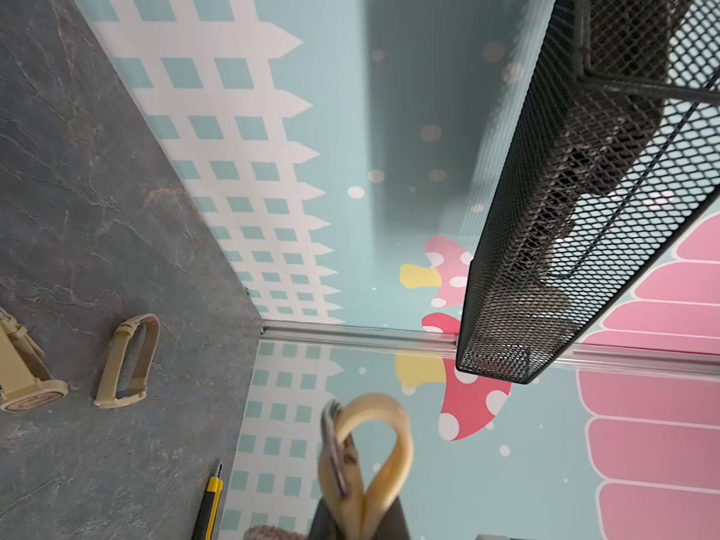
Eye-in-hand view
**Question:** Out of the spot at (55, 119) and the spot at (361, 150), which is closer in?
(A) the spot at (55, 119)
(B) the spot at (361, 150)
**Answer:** A

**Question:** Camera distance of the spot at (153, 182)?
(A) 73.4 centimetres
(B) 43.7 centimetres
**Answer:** B

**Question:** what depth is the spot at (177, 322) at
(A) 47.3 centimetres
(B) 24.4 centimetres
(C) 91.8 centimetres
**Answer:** A

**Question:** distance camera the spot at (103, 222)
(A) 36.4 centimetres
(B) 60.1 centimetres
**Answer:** A

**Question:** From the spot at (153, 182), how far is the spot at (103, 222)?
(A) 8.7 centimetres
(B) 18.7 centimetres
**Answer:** A

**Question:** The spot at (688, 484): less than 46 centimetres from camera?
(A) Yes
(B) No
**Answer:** B

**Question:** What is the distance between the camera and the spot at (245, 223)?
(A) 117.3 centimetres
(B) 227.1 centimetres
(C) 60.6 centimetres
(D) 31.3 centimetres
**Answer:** C

